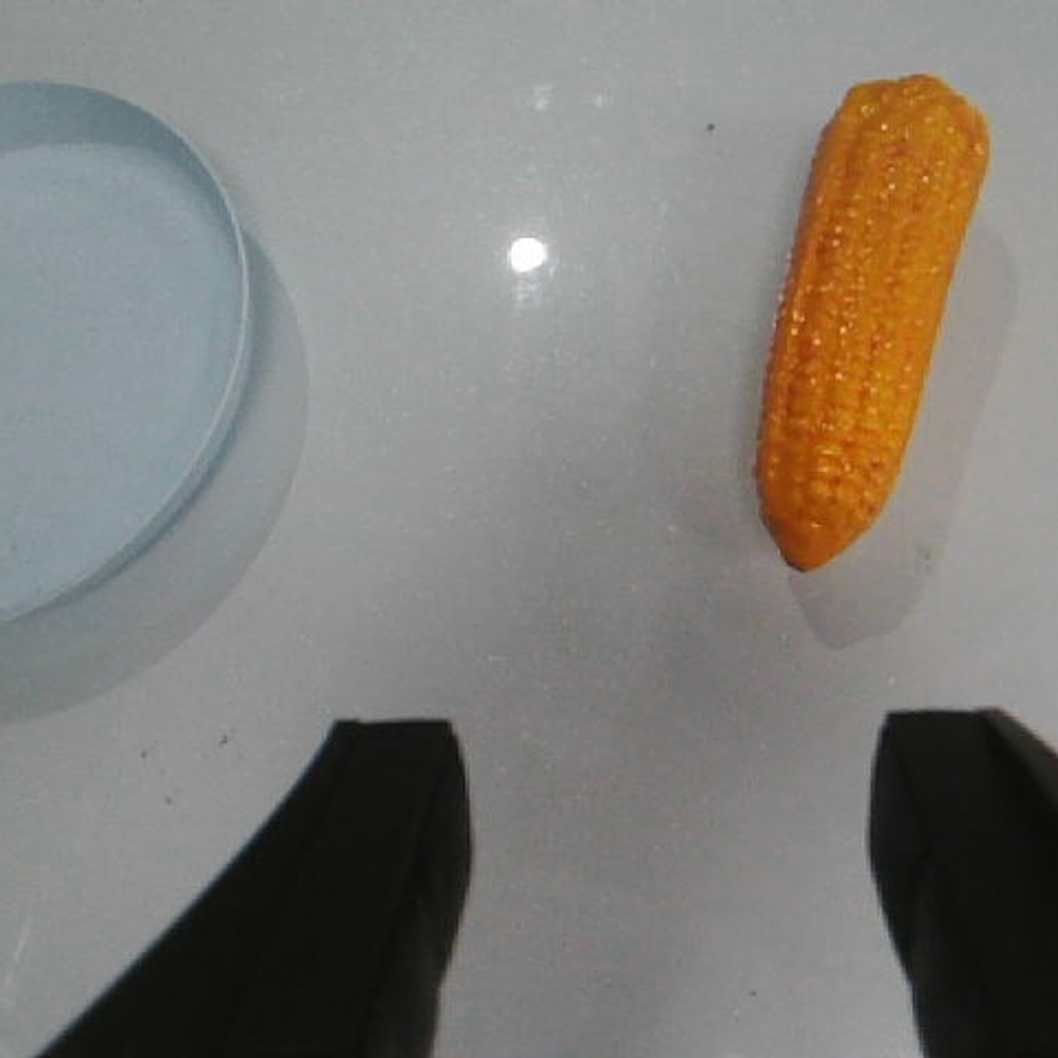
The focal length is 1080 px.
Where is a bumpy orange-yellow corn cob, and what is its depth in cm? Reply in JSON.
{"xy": [902, 153], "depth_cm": 28.3}
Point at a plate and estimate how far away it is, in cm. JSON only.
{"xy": [93, 243], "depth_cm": 35.6}
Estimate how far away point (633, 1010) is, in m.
0.27
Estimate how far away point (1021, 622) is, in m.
0.29
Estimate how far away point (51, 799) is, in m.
0.30
